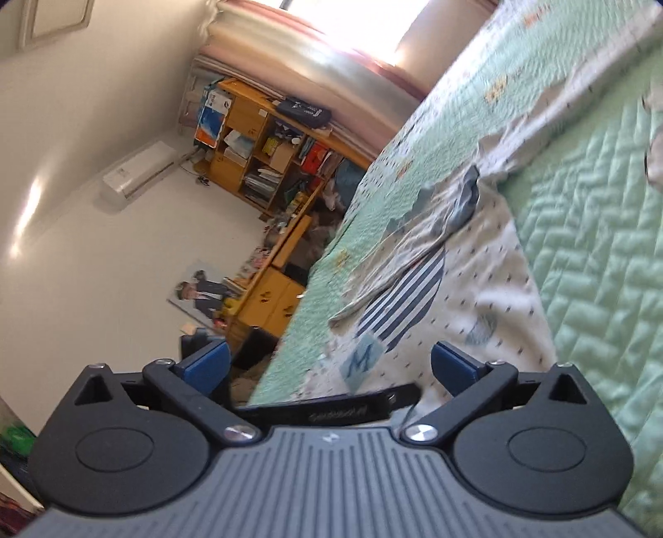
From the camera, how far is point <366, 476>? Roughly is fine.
4 centimeters from the camera.
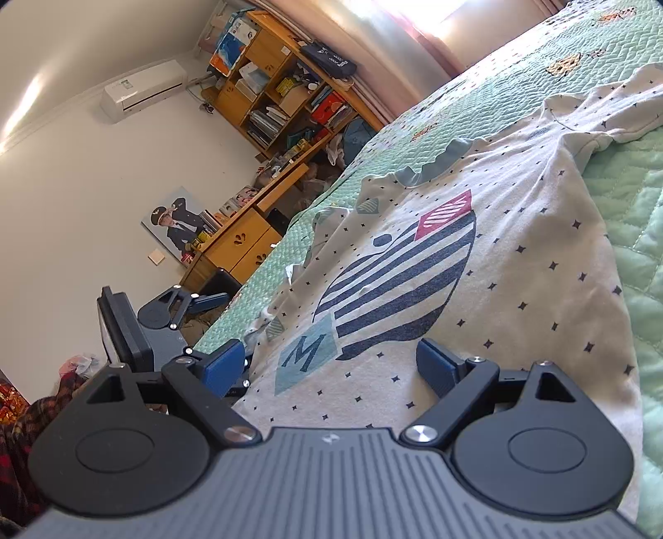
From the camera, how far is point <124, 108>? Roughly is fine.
179 centimeters from the camera.
